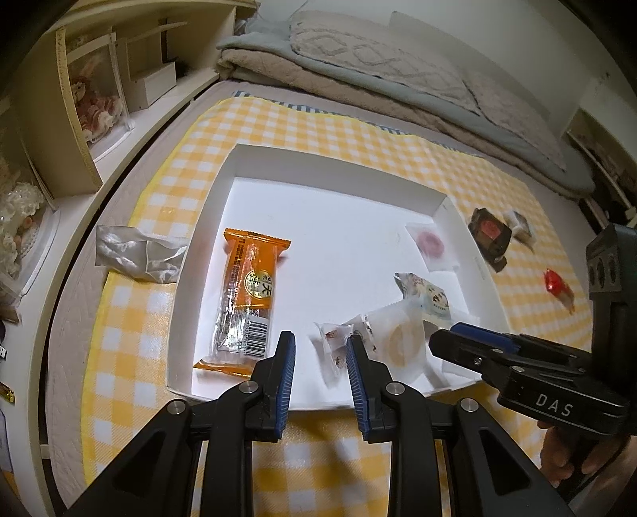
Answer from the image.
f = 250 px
The z-distance from the camera to the pale packet @ (x=517, y=224) is 15 in.
When the spot at (x=156, y=429) and the spot at (x=245, y=271) are compared by camera distance, the farther is the spot at (x=245, y=271).
The distance between the lens and the spot at (x=394, y=160) is 17 in.
In camera coordinates, the spot at (x=313, y=293) has a depth of 9 in.
The Euclidean distance from the pale packet @ (x=517, y=224) to the spot at (x=451, y=132) measures 18 in.
distance from the spot at (x=394, y=160) to the spot at (x=245, y=271) is roughly 15 in
Taking depth into account, the spot at (x=320, y=462) and the spot at (x=366, y=247) are 9 in apart.
In the real scene, the spot at (x=313, y=293) and the spot at (x=156, y=429) are separated by 7 in, point to point.
